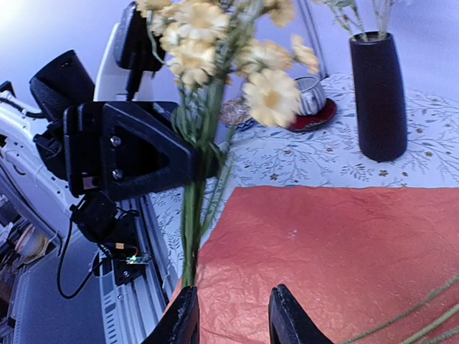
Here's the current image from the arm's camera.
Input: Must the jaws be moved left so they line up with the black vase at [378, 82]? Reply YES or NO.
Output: NO
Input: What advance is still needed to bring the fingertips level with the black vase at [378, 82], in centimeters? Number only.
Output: 26
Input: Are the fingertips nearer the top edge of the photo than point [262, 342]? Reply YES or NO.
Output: YES
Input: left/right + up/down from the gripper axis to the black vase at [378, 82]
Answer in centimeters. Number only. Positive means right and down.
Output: 22, -8
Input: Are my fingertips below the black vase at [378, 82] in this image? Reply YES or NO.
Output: YES
